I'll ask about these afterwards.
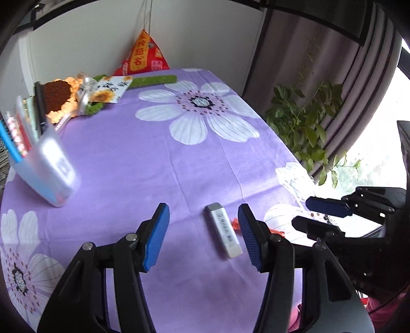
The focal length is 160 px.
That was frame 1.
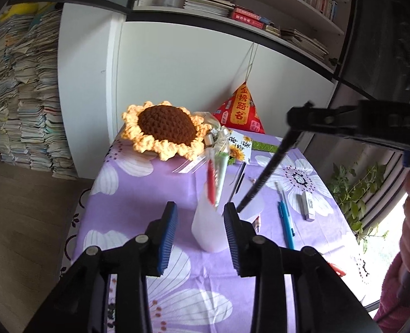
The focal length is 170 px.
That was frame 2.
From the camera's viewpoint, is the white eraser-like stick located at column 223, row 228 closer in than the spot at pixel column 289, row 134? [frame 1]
yes
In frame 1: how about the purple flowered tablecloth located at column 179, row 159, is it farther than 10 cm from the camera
yes
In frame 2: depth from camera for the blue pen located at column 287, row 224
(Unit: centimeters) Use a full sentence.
The camera sees the blue pen located at column 287, row 224 at a depth of 28.0 cm.
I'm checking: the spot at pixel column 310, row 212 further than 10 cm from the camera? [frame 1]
yes
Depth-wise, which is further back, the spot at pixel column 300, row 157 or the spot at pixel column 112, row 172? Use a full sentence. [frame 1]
Of the two, the spot at pixel column 300, row 157 and the spot at pixel column 112, row 172, the farther is the spot at pixel column 300, row 157.
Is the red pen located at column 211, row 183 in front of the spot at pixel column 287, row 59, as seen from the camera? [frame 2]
yes
